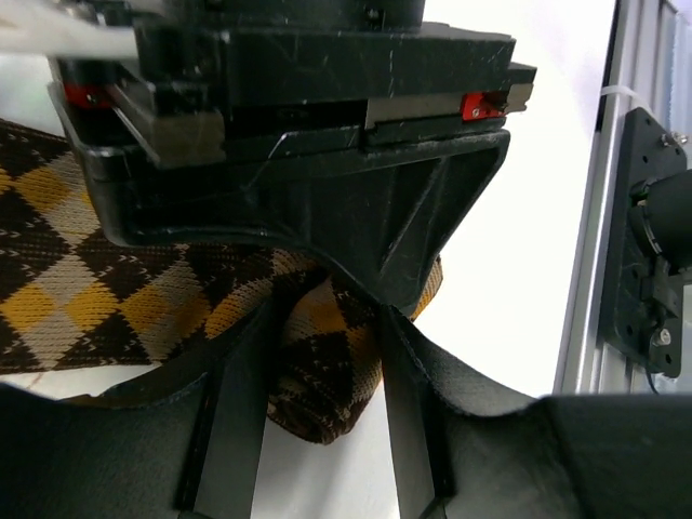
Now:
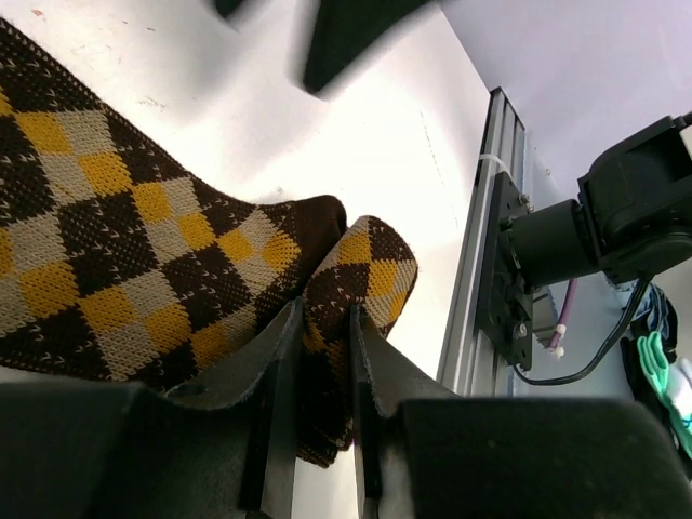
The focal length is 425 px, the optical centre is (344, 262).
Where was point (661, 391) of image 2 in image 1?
out of view
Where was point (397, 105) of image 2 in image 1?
hidden
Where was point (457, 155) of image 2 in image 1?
[568, 111]
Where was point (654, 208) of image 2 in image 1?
out of view
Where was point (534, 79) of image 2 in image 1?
out of view
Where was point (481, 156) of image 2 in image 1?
[605, 90]
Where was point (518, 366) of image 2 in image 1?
[660, 374]
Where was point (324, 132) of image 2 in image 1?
hidden
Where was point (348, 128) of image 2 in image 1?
hidden
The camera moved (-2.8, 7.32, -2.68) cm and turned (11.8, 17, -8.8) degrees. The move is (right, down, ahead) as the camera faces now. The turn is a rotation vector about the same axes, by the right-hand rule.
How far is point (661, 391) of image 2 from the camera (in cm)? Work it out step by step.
Match in image 1: out of view, so can't triangulate
Depth ≈ 54.7 cm
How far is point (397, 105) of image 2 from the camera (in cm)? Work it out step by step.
Match in image 1: hidden, so can't triangulate
Depth ≈ 31.5 cm
